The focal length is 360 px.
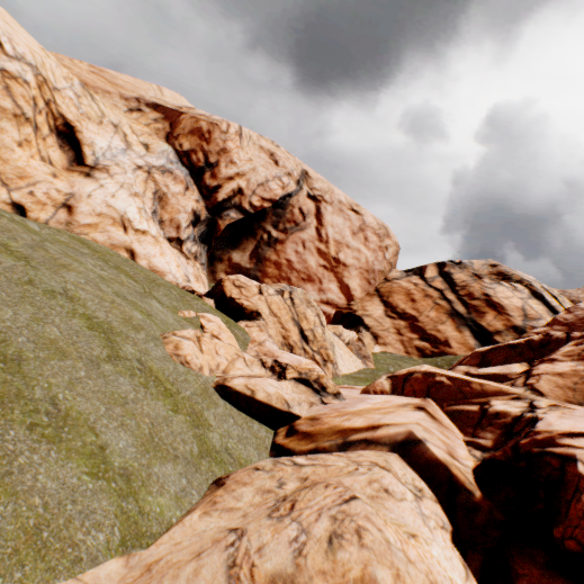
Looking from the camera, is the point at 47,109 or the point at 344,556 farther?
the point at 47,109

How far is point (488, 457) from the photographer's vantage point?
9726mm

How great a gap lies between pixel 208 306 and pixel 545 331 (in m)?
27.4

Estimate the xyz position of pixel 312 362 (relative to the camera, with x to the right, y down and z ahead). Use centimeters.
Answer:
(87, 311, 1593)

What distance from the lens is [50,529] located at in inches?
214

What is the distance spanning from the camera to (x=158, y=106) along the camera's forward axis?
3158cm

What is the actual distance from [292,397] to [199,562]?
8.21 meters

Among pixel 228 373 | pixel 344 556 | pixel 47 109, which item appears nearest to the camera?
pixel 344 556

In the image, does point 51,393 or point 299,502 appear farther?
point 51,393

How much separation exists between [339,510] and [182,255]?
964 inches

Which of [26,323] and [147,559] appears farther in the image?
[26,323]

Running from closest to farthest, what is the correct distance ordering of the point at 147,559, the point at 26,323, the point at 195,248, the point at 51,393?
the point at 147,559 < the point at 51,393 < the point at 26,323 < the point at 195,248

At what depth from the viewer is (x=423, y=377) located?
15.4 m

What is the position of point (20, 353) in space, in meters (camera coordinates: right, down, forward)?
(-6.07, 1.38, 7.88)

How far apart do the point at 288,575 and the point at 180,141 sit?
31361 millimetres

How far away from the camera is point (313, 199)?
36.5 meters

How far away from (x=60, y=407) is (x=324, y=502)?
221 inches

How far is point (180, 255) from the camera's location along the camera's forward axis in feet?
89.3

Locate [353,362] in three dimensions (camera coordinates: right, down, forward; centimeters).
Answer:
(437, 503, 2591)

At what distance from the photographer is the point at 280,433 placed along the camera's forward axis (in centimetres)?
1187

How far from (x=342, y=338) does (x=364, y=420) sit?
1831cm

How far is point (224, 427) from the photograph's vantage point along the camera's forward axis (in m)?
10.5

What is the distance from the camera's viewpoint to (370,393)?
16.1m
